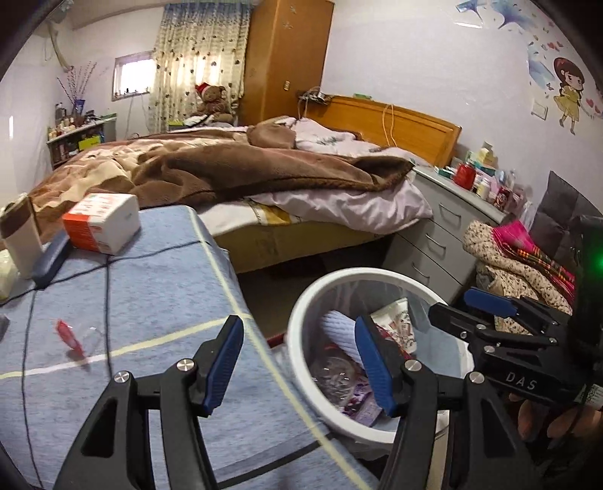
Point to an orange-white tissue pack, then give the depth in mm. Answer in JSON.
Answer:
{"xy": [102, 222], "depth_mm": 241}

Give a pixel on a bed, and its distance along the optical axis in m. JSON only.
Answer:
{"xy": [245, 170], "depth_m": 0.626}

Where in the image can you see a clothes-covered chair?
(520, 264)

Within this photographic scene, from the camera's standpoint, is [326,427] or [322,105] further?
[322,105]

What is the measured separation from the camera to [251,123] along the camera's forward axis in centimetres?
192.1

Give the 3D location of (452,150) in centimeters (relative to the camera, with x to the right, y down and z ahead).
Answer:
(78.0, -55.7, 88.3)

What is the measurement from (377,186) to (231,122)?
2.019 meters

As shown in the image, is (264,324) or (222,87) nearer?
(264,324)

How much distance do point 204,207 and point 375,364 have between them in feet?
2.150

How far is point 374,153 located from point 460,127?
50.6 centimetres

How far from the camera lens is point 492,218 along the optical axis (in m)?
0.545

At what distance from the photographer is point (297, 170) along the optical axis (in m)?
0.663

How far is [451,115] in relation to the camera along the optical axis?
2.923ft

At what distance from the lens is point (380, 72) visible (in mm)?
1165

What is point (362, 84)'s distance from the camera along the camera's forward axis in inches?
52.56

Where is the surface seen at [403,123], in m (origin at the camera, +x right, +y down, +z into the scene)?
(0.612, -0.797, 1.075)

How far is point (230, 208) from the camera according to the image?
645 mm

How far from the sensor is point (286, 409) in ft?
0.561

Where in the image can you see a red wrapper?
(70, 337)

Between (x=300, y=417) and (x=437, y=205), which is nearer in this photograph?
(x=300, y=417)

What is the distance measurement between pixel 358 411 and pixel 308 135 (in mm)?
1498

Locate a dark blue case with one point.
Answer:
[51, 260]

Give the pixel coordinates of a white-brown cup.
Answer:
(21, 238)
